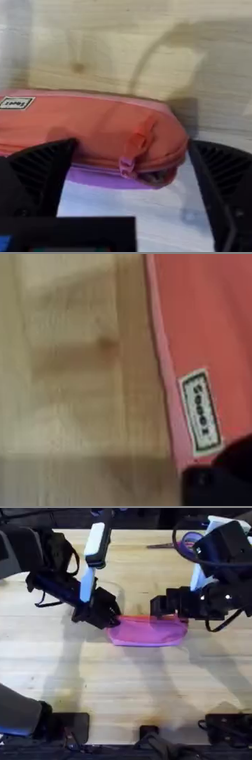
Query: Not the pixel distance, the real one: how far is pixel (95, 395) from the bag at pixel (235, 322)?
(A) 9.1 centimetres
(B) 5.2 centimetres
Result: A
Query: How far is pixel (95, 395) from me, looking through this camera?
(A) 57.4 centimetres
(B) 27.7 centimetres
Result: B
Query: Is the camera more than 43 centimetres away from the bag at pixel (235, 322)?
(A) Yes
(B) No
Result: B
